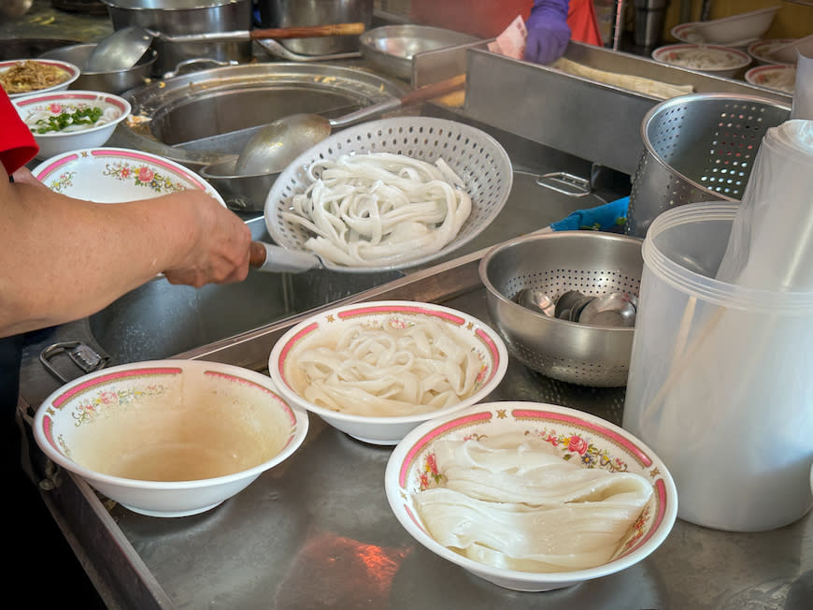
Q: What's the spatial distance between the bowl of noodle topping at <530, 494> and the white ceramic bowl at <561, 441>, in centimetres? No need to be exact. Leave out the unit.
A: 5
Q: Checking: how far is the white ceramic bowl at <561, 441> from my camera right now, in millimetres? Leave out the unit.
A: 799
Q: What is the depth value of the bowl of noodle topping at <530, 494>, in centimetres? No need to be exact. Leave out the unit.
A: 77
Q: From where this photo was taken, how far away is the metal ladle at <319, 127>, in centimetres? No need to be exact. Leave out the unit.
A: 123
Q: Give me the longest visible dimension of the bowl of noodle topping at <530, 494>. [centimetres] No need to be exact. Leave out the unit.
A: 20
